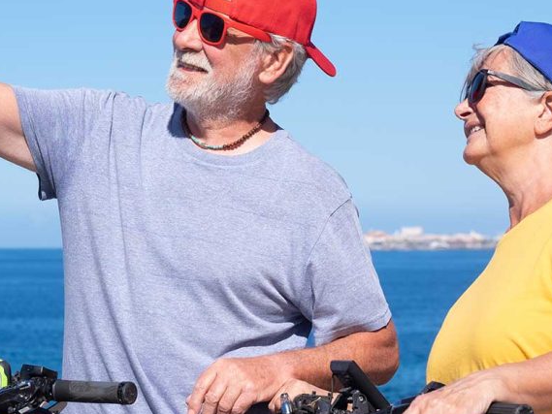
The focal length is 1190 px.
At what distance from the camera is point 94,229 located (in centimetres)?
366

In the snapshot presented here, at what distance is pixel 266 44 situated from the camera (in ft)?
12.5

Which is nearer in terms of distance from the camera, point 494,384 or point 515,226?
point 494,384

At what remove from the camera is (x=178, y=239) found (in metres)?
3.60

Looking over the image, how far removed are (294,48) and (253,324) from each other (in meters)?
0.92

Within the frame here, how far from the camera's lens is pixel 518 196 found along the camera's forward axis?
3320mm

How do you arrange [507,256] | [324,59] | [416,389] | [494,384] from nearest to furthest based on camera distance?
[494,384]
[507,256]
[324,59]
[416,389]

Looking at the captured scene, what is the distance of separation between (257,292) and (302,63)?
0.82 m

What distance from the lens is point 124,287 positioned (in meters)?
3.59

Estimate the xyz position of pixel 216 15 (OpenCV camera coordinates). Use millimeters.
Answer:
(-184, -597, 3724)

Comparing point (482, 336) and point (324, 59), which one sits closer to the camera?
point (482, 336)

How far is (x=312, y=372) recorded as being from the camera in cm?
349

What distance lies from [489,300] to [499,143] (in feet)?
1.50

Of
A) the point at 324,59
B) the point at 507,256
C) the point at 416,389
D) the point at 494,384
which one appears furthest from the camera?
the point at 416,389

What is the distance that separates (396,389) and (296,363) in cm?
3919

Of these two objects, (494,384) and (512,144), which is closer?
(494,384)

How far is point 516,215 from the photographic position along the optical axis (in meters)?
3.36

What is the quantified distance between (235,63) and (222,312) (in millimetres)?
786

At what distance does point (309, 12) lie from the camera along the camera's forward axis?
12.8 feet

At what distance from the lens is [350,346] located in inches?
142

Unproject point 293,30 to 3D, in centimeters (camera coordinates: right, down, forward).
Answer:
(6, -57, 384)

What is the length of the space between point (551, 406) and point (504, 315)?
1.18 feet

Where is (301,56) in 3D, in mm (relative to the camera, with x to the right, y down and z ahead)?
(82, -491, 3908)
